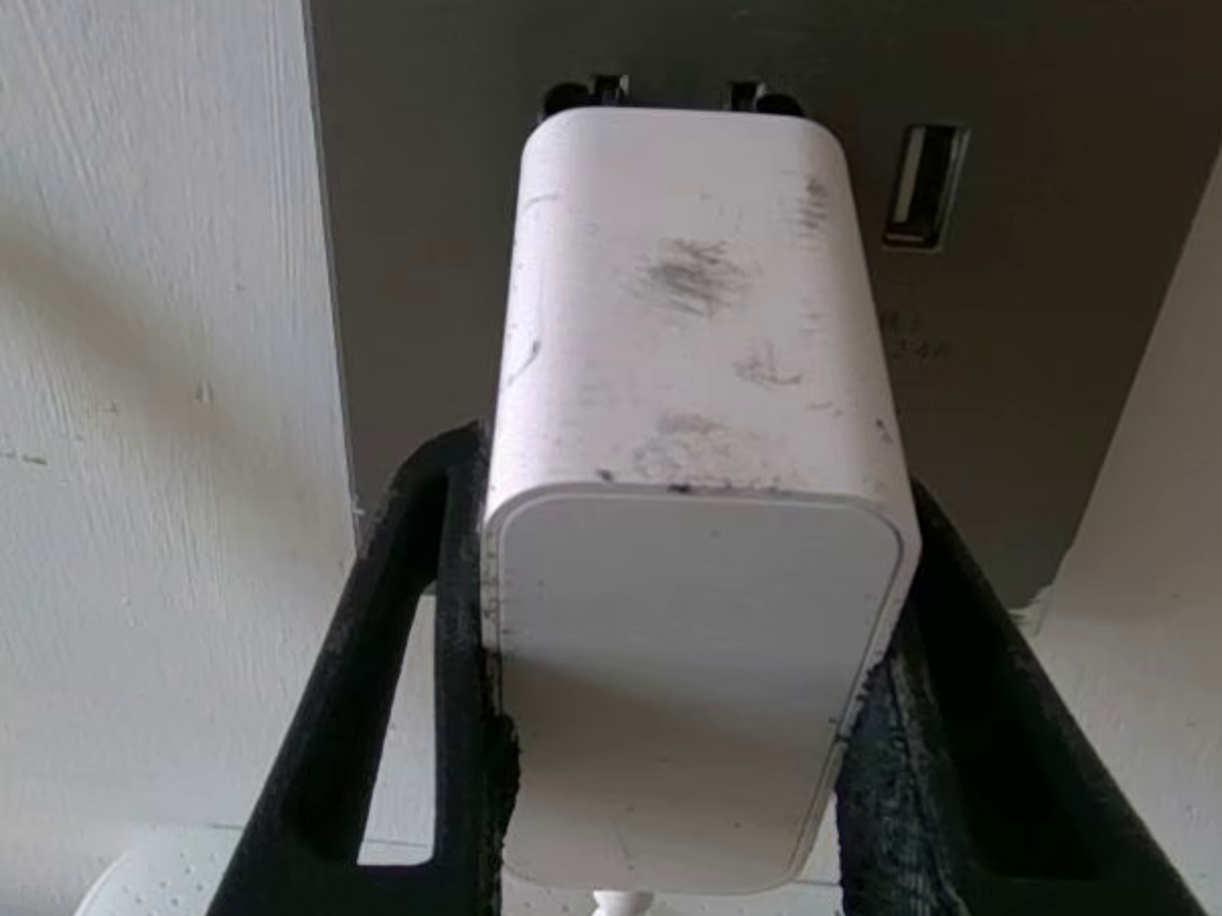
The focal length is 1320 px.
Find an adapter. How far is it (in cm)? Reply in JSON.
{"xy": [700, 390], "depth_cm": 9.7}
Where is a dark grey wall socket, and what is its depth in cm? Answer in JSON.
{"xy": [1062, 292], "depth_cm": 14.7}
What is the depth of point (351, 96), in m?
0.14
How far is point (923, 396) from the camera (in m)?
0.16
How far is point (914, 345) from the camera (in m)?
0.15
